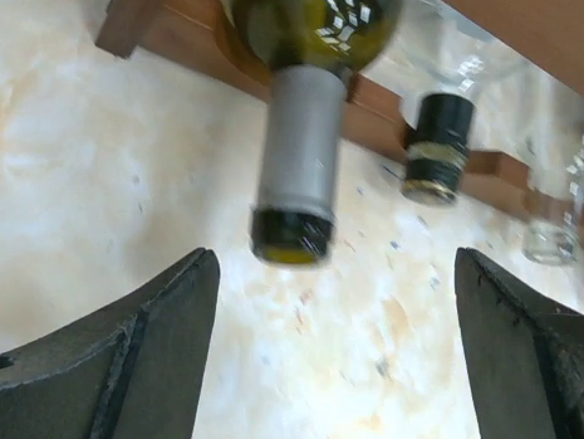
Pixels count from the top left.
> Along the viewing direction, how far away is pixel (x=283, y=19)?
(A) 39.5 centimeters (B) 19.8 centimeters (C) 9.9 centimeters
B
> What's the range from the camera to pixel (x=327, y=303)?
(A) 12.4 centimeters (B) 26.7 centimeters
B
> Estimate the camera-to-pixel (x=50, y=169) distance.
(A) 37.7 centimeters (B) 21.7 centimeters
B
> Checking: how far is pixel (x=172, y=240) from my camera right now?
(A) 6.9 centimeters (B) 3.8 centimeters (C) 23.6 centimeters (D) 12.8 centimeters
C
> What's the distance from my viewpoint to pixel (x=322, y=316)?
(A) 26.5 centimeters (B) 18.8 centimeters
A
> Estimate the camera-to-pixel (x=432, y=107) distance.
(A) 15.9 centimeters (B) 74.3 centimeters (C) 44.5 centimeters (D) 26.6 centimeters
D
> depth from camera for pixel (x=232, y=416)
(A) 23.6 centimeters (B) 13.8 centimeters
A
